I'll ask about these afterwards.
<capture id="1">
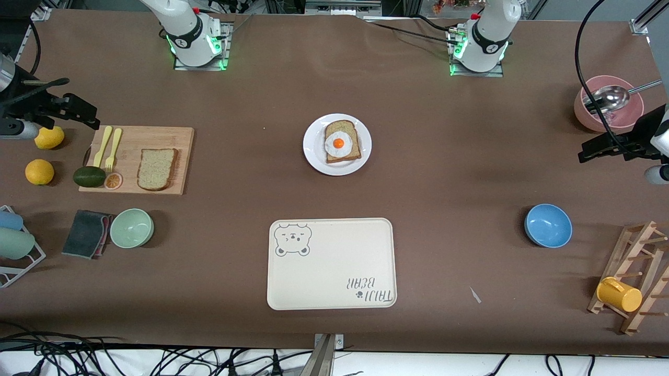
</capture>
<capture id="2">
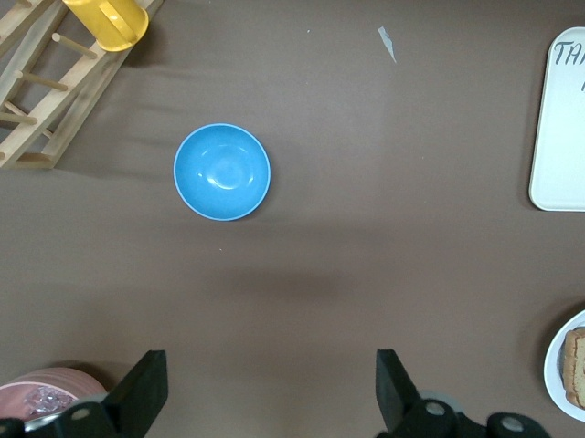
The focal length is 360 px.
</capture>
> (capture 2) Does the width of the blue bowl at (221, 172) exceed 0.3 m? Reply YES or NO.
NO
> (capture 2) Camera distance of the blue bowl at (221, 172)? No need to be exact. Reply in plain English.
Close to 0.53 m.
